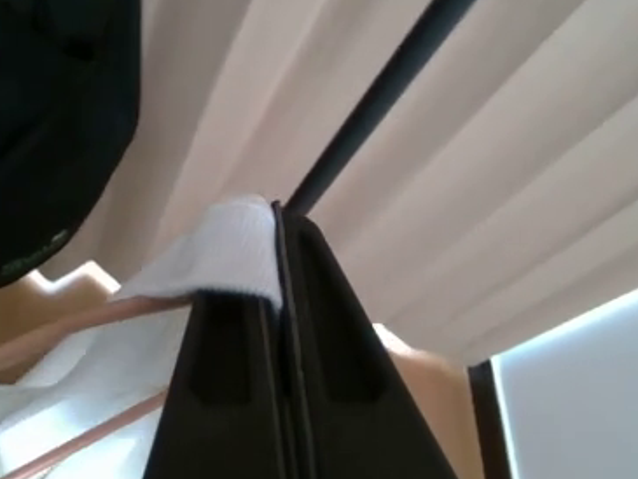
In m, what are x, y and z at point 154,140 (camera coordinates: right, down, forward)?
(-0.294, -0.177, 0.989)

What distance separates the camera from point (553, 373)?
1.498 metres

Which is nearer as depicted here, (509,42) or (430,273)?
(509,42)

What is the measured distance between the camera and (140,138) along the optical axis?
0.992 meters

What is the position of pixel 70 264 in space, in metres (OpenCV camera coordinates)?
(-0.585, 0.060, 1.270)

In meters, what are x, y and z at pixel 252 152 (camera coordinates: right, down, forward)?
(-0.126, -0.161, 1.060)

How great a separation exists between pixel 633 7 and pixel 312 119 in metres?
0.454

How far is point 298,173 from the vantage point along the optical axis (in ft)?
3.473

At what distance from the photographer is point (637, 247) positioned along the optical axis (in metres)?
1.231

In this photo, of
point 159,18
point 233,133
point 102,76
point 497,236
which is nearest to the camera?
point 102,76

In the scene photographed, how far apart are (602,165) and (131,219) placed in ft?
2.876

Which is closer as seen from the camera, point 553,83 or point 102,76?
point 102,76

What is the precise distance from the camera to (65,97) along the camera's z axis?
49.7 cm

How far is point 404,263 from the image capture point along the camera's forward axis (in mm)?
1303

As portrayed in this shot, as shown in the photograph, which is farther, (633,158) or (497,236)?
(497,236)

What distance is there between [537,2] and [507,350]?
3.463 feet

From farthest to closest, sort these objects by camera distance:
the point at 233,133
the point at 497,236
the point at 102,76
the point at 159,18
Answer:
the point at 497,236 → the point at 233,133 → the point at 159,18 → the point at 102,76

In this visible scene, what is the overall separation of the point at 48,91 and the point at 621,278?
48.63 inches

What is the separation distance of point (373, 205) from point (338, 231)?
0.346ft

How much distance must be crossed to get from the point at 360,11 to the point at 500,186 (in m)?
0.438

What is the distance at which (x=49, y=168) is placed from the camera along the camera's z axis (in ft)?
1.755

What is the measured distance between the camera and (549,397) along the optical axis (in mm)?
1489

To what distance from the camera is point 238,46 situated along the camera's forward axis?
2.731 feet
